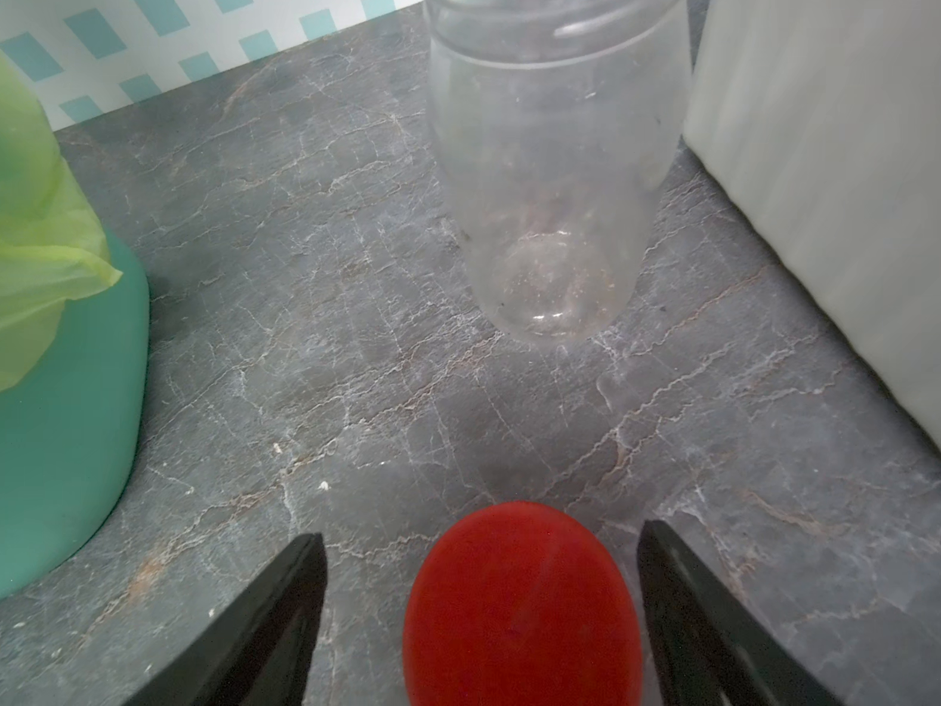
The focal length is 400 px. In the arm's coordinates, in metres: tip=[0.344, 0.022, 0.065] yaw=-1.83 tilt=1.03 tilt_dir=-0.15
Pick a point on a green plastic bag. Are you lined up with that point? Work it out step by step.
Green plastic bag: pixel (6, 234)
Where the gripper would land if lowered vertically: (503, 578)
Offset right in the image ~ -0.152 m
Offset up in the image ~ 0.090 m
Image right, in the arm's axes = (cos(yaw), sin(yaw)) = (cos(-1.83), sin(-1.83)) = (-0.256, -0.967)
Image up, in the arm's axes = (-sin(yaw), cos(yaw)) = (0.967, -0.256)
Move = offset right * image right + offset up * image up = -0.152 * (-0.256, -0.967) + 0.090 * (0.967, -0.256) = (0.126, 0.124) m
Target = tip + move = (0.344, 0.022) + (0.126, 0.124) = (0.470, 0.146) m
Length of the move = sqrt(0.126**2 + 0.124**2) = 0.177 m
Lined up (within 0.02 m)? 0.177 >= 0.02, so no
